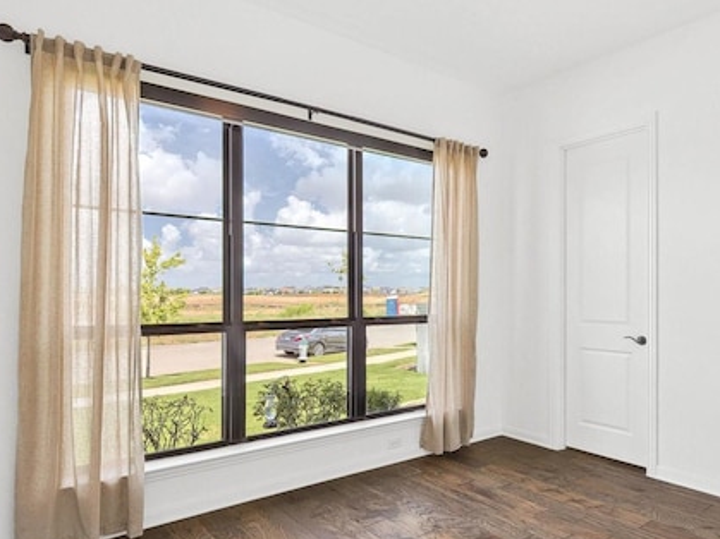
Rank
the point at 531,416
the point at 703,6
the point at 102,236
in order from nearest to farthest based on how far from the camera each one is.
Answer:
the point at 102,236 → the point at 703,6 → the point at 531,416

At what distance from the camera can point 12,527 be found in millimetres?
2509

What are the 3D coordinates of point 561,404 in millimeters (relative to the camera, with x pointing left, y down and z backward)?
(-1624, 1089, -4083)

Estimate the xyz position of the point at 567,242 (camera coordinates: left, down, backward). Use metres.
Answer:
(-1.68, -0.21, -4.15)

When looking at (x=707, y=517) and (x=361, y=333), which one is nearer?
(x=707, y=517)

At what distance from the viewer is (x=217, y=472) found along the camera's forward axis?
3062 millimetres

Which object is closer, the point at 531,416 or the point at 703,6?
the point at 703,6

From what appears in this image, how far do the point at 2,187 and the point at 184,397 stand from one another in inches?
53.7

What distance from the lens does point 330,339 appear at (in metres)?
3.64

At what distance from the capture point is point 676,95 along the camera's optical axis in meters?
3.40

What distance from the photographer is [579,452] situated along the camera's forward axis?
3.94 meters

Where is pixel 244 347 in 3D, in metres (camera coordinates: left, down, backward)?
(0.68, 0.48, -3.23)

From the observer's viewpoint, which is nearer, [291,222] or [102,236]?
[102,236]

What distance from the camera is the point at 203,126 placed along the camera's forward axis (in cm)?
317

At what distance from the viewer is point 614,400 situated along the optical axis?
3.74 m

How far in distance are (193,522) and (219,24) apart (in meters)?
2.79

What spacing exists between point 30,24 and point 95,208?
883 millimetres

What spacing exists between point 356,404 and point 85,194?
211 centimetres

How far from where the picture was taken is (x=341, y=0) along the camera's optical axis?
327 cm

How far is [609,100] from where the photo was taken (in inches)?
150

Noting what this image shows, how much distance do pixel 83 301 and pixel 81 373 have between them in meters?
0.34

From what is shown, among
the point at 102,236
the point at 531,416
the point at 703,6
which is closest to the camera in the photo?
the point at 102,236

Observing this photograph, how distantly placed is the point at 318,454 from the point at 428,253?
1.72 metres
